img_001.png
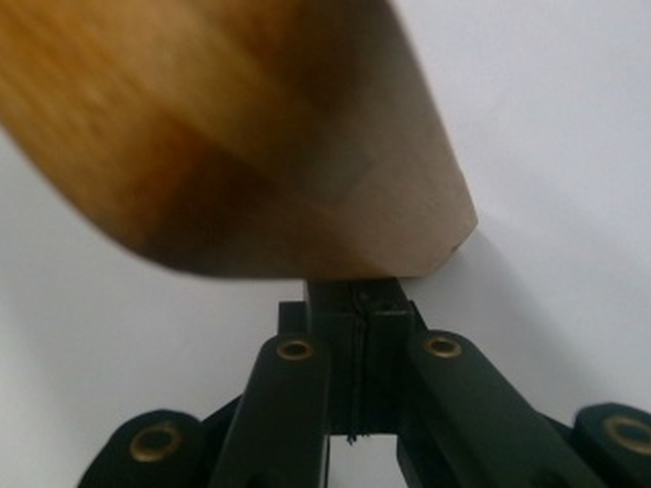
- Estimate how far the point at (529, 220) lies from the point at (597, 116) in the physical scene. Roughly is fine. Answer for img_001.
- around 5 centimeters
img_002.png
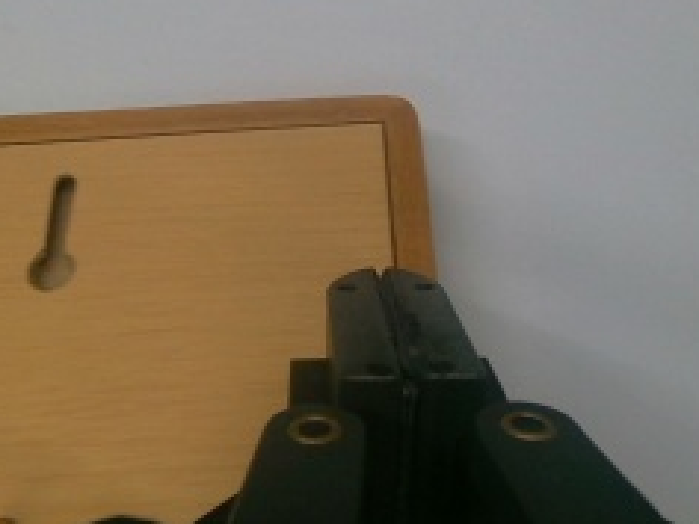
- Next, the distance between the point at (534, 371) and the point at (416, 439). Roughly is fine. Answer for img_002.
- around 9 centimeters
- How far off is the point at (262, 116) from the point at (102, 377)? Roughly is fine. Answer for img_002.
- around 7 centimeters
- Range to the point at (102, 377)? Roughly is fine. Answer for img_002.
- around 13 centimeters
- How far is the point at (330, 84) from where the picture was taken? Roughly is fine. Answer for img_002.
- around 19 centimeters
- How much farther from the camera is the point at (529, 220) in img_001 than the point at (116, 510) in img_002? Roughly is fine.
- 2 centimeters
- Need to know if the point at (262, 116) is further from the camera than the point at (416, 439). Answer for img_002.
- yep
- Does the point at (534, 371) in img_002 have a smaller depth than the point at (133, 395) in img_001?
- nope
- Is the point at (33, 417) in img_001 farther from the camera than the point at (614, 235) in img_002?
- nope
